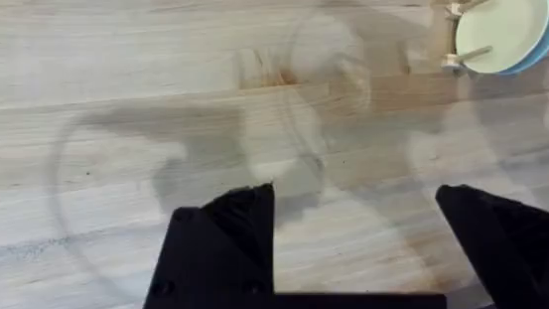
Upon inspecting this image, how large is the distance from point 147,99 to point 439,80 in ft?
1.27

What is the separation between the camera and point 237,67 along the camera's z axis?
0.43 meters

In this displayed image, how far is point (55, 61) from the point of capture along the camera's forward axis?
0.38 metres

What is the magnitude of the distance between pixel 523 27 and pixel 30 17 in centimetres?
54.0

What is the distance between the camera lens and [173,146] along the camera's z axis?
414mm

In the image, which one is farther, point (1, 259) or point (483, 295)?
point (483, 295)

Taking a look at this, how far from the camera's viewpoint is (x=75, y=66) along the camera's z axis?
1.263 ft

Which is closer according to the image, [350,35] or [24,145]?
[24,145]

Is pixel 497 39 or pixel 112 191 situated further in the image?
pixel 497 39

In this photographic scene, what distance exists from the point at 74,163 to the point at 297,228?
0.27 meters

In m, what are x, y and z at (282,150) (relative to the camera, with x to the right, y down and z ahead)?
(0.010, -0.005, 0.450)

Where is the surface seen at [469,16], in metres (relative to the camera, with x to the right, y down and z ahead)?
(0.259, -0.183, 0.488)

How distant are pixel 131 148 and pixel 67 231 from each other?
0.11 meters

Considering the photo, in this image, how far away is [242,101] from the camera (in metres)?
0.43

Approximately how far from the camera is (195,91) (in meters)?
0.42

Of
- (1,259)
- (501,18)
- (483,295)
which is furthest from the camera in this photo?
(483,295)

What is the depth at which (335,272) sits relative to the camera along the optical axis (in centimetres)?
47.5

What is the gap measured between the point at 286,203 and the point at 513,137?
1.218 ft

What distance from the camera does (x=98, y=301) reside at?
1.304 ft

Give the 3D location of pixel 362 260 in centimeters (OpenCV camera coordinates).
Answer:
(12.0, 14.4, 48.6)

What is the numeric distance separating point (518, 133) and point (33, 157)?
0.65 m

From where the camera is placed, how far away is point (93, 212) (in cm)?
39.4

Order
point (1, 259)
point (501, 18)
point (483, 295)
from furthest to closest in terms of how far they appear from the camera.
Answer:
point (483, 295)
point (501, 18)
point (1, 259)
